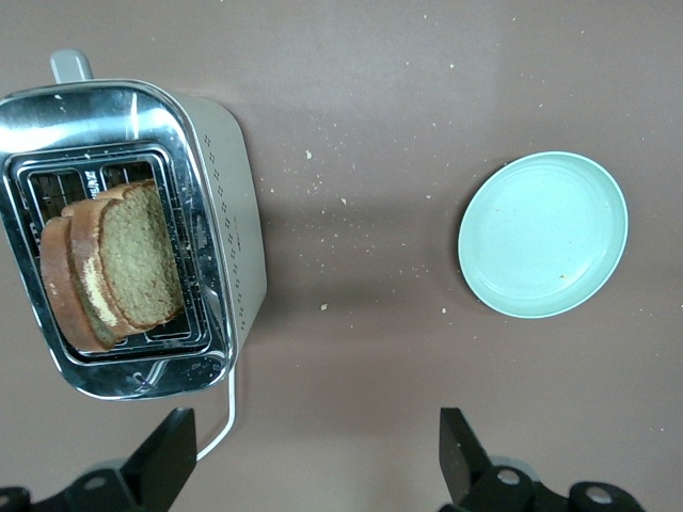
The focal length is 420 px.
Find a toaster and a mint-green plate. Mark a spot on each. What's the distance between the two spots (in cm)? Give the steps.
Toaster: at (81, 136), depth ≈ 28.0 cm
Mint-green plate: at (544, 228), depth ≈ 49.3 cm
Gap in the image plane ≈ 42.2 cm
Depth gap = 49.3 - 28.0 = 21.3 cm
Distance = √(gap in the image plane² + depth gap²) = √(42.2² + 21.3²) = 47.3 cm
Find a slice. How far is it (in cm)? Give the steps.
Position in the image: (79, 322)
Edges: (45, 227), (97, 351)
Apparent size = √((97 - 45)² + (351 - 227)²) = 134 px
True size ≈ 9.1 cm
Distance from the camera = focal length × true size / apparent size = 420 × 9.1 / 134 = 28.5 cm
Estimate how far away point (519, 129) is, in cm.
46.3
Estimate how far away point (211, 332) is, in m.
0.329
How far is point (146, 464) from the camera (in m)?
0.113
